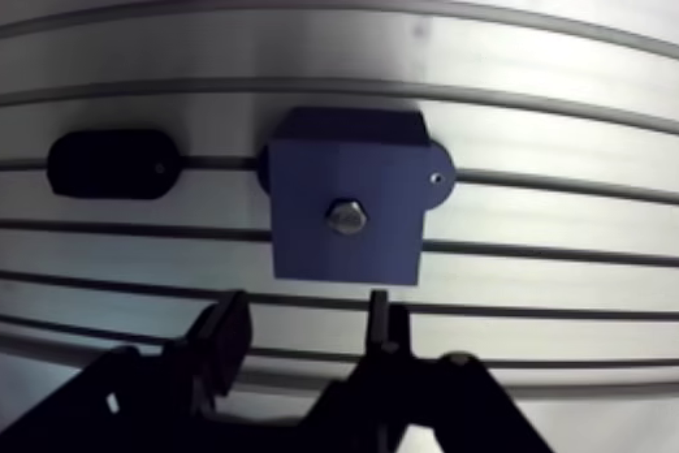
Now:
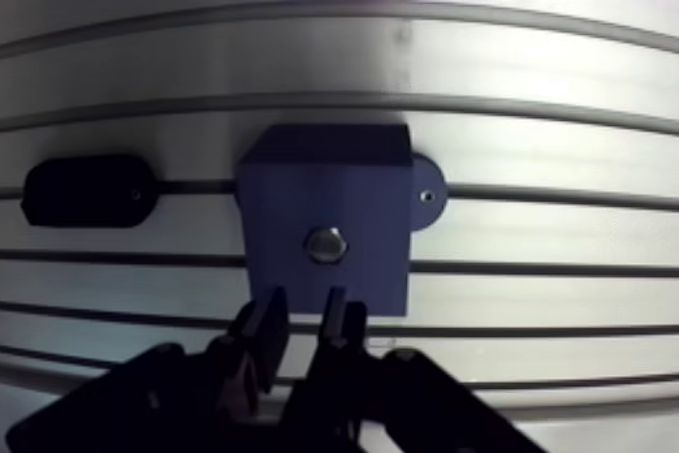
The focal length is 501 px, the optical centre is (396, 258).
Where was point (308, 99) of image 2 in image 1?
[330, 85]
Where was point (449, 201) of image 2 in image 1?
[456, 184]
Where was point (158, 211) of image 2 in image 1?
[180, 185]
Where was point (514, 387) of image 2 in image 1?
[510, 365]
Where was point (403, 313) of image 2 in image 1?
[415, 288]
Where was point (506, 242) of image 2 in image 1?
[508, 226]
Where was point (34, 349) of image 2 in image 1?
[45, 319]
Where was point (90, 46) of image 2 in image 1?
[122, 25]
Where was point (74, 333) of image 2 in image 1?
[87, 304]
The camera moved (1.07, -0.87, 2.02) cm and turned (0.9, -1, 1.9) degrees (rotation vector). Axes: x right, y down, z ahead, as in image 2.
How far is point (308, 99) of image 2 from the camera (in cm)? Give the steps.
In image 1: (330, 85)
Lens distortion: too large to triangulate
Depth by eye ≈ 25.9 cm
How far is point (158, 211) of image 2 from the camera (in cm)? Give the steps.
In image 1: (180, 185)
Lens distortion: too large to triangulate
Depth by eye ≈ 28.4 cm
